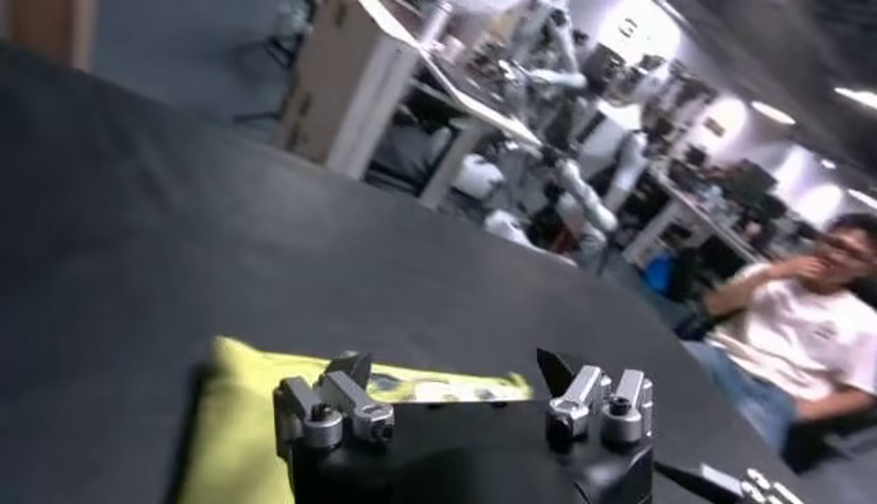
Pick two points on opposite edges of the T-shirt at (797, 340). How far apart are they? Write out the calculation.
Actual size ≈ 29.3 cm
Edges: (786, 391), (808, 292)
Apparent size = √((808 - 786)² + (391 - 292)²) = 101 px
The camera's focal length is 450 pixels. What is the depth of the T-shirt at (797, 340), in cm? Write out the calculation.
Depth = focal length × actual size / apparent size = 450 × 29.3 / 101 = 130.5 cm
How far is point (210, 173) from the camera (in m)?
0.437
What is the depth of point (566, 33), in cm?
264.1
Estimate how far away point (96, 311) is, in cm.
27.5
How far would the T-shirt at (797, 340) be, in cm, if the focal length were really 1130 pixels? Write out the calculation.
Depth = focal length × actual size / apparent size = 1130 × 29.3 / 101 = 327.8 cm
